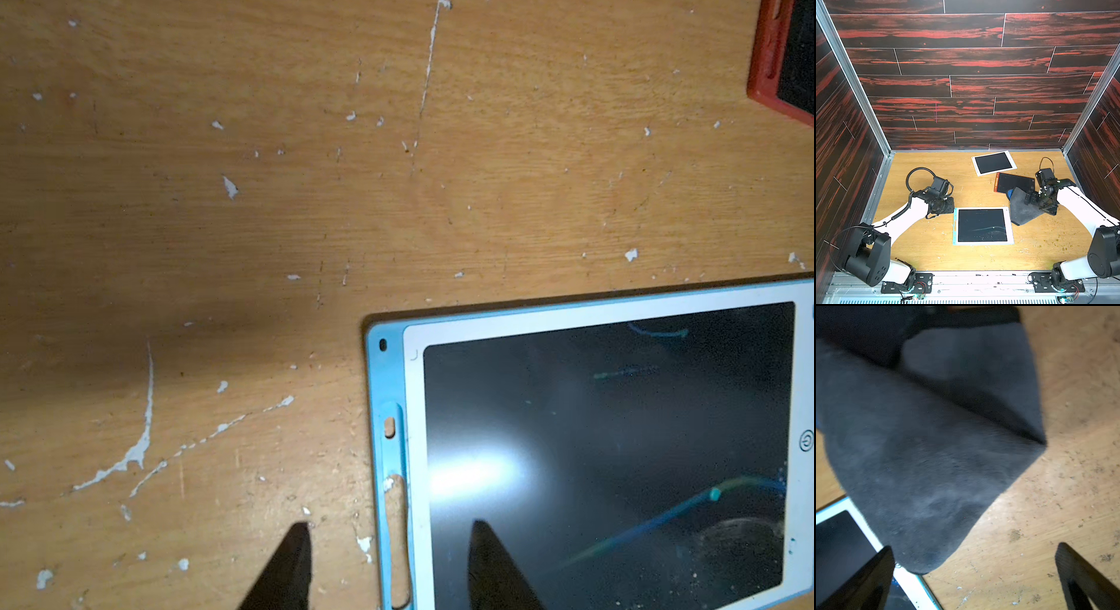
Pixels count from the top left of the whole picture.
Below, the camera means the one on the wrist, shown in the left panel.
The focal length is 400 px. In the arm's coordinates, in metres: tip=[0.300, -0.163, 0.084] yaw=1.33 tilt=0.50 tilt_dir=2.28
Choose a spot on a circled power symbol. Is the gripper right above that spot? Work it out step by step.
Circled power symbol: at (806, 439)
Where the gripper would land: (324, 430)
Offset right in the image ≈ 0.299 m
Offset up in the image ≈ -0.035 m
Image right, in the arm's axes = (cos(yaw), sin(yaw)) = (cos(1.33), sin(1.33)) = (0.238, 0.971)
Image up, in the arm's axes = (-sin(yaw), cos(yaw)) = (-0.971, 0.238)
Move = offset right * image right + offset up * image up = 0.299 * (0.238, 0.971) + (-0.035) * (-0.971, 0.238) = (0.105, 0.282) m
Target = tip + move = (0.300, -0.163) + (0.105, 0.282) = (0.405, 0.119) m
Length of the move = sqrt(0.105^2 + 0.282^2) = 0.301 m
Lined up (within 0.02 m)? 0.301 >= 0.02, so no
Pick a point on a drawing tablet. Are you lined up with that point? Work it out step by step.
Drawing tablet: at (598, 478)
Where the gripper would land: (324, 430)
Offset right in the image ≈ 0.139 m
Offset up in the image ≈ -0.036 m
Image right, in the arm's axes = (cos(yaw), sin(yaw)) = (cos(1.33), sin(1.33)) = (0.238, 0.971)
Image up, in the arm's axes = (-sin(yaw), cos(yaw)) = (-0.971, 0.238)
Move = offset right * image right + offset up * image up = 0.139 * (0.238, 0.971) + (-0.036) * (-0.971, 0.238) = (0.068, 0.126) m
Target = tip + move = (0.300, -0.163) + (0.068, 0.126) = (0.368, -0.037) m
Length of the move = sqrt(0.068^2 + 0.126^2) = 0.143 m
Lined up (within 0.02 m)? 0.143 >= 0.02, so no
